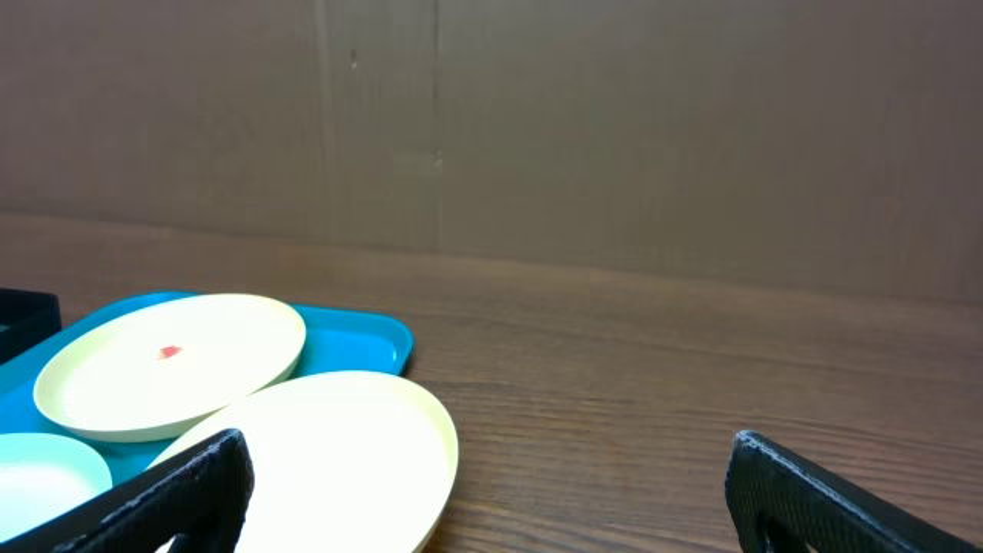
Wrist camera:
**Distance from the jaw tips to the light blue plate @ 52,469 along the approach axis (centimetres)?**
15.7

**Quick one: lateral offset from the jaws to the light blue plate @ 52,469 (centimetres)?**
left by 27.2

